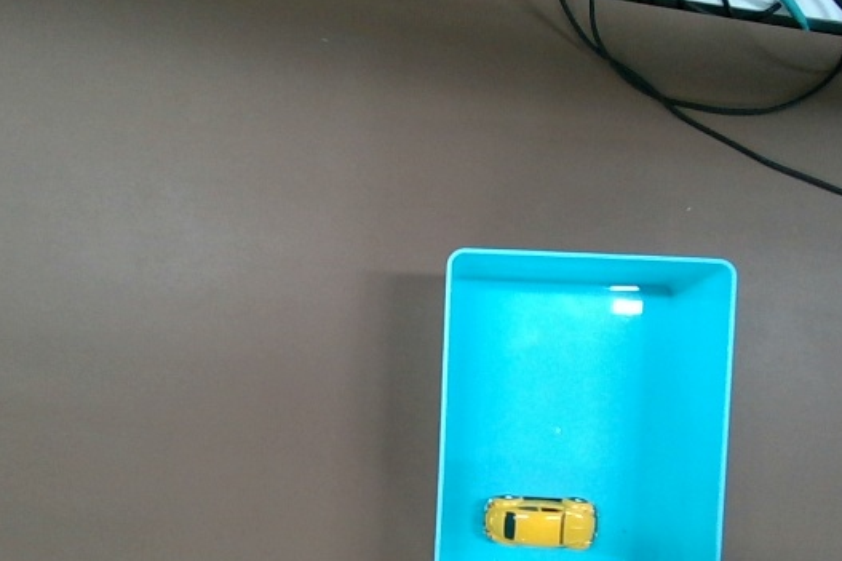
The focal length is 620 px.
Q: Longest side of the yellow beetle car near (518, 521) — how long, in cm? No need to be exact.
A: 11
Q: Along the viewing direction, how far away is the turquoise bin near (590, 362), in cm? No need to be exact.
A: 61
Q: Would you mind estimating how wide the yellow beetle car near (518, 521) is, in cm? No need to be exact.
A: 4
